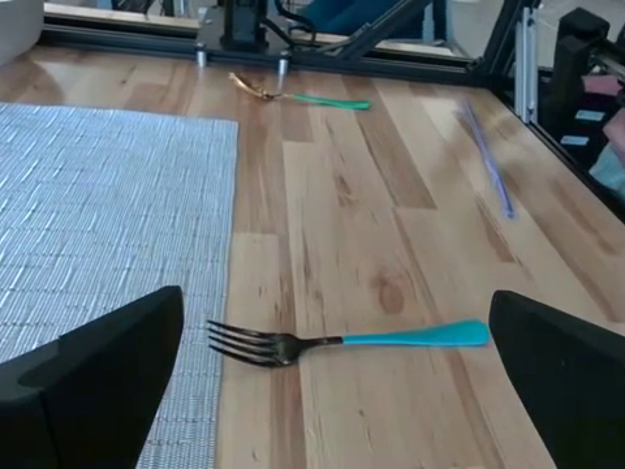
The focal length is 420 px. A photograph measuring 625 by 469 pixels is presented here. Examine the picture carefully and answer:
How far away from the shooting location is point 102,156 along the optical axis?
36.2cm

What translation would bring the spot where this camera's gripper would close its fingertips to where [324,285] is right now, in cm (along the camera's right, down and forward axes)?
(-0.1, 1.5, 17.6)

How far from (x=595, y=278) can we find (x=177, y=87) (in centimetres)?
46.2

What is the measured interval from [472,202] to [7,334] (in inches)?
14.39

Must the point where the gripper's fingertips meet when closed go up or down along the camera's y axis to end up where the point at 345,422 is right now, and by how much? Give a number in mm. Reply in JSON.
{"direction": "down", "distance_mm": 76}

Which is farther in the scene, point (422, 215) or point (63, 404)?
point (422, 215)

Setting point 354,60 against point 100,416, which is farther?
point 354,60

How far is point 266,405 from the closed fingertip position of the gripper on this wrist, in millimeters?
130

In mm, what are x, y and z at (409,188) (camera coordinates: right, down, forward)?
(90, -43, 395)

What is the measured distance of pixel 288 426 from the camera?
20.9 cm

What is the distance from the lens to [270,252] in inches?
11.90

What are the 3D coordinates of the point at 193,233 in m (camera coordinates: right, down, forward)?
(-0.086, 0.000, 0.305)

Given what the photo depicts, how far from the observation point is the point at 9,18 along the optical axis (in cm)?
43.7

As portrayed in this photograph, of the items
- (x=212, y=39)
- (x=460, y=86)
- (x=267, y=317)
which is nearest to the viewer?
(x=267, y=317)

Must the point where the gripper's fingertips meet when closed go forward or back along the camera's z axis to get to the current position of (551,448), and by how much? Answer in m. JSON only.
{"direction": "back", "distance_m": 0.023}

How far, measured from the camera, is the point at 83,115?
1.351 feet

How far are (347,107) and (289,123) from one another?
91 millimetres

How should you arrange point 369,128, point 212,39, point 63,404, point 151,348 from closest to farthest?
point 63,404, point 151,348, point 369,128, point 212,39

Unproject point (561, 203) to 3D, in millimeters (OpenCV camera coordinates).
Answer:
(245, -30, 415)

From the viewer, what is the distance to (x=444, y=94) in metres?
0.599

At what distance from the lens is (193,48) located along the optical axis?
56.0 cm

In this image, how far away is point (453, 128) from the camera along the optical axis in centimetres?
51.6

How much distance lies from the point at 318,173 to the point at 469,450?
0.832 ft

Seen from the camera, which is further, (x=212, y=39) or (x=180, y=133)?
(x=212, y=39)

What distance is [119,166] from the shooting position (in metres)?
0.355

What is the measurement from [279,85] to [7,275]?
1.265 ft

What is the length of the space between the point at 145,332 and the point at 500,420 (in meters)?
0.215
